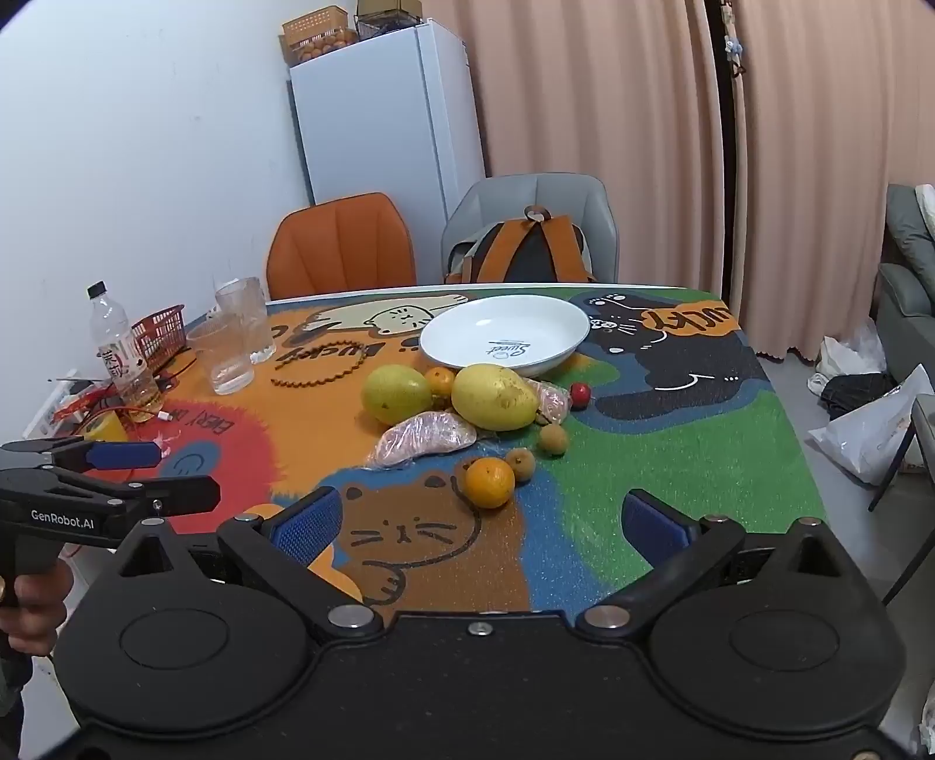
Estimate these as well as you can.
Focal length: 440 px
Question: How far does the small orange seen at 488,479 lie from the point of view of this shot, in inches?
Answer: 12.7 in.

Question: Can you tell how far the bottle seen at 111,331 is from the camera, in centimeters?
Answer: 46.3 cm.

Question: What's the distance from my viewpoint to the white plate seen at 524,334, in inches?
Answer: 22.5 in.

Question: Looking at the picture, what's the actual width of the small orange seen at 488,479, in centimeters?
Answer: 3.9 cm.

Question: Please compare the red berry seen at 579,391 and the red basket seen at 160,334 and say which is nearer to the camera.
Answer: The red berry.

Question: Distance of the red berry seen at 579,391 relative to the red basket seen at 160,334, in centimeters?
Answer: 81.2 cm.

